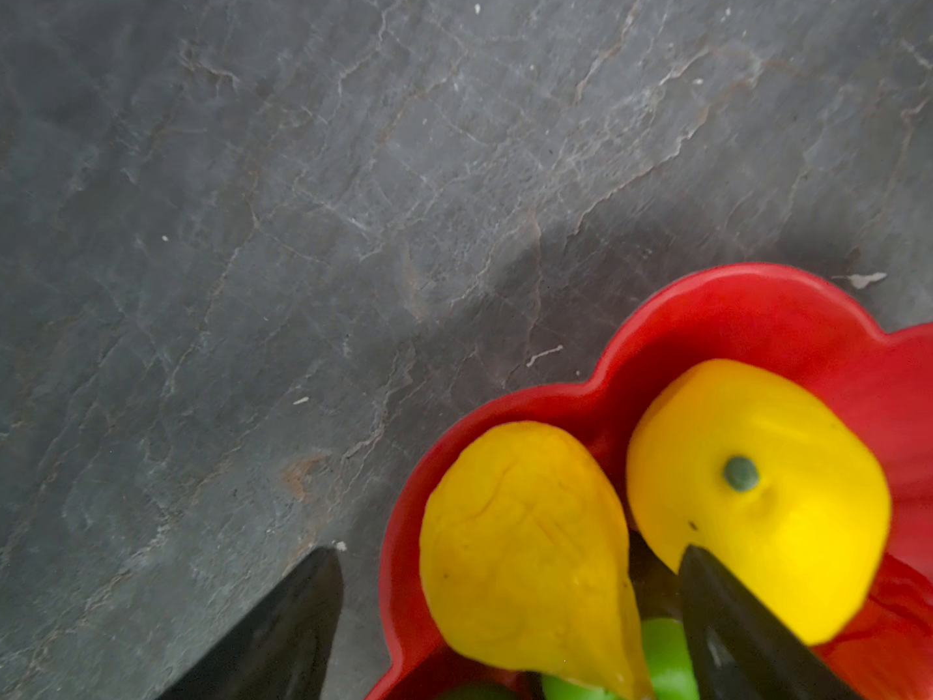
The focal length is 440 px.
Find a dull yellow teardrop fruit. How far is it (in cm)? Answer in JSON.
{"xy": [520, 556], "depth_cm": 9.6}
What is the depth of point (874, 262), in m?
0.18
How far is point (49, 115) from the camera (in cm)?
15.2
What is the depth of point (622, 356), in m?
0.12
